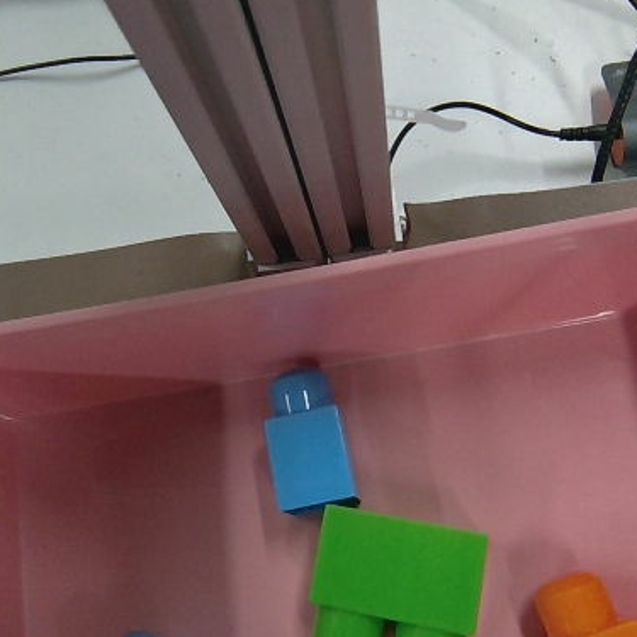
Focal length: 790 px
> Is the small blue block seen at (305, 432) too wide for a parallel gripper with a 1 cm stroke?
yes
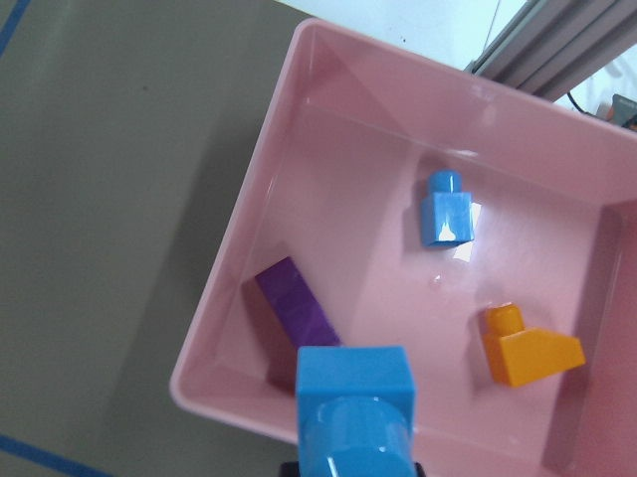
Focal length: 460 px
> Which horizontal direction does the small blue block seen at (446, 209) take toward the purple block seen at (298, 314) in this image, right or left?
left
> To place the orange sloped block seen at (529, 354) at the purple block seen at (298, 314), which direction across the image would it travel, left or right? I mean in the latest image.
left
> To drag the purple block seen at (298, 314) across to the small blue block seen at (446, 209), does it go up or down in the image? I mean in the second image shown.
up
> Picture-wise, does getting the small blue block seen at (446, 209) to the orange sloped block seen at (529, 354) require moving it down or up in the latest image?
down
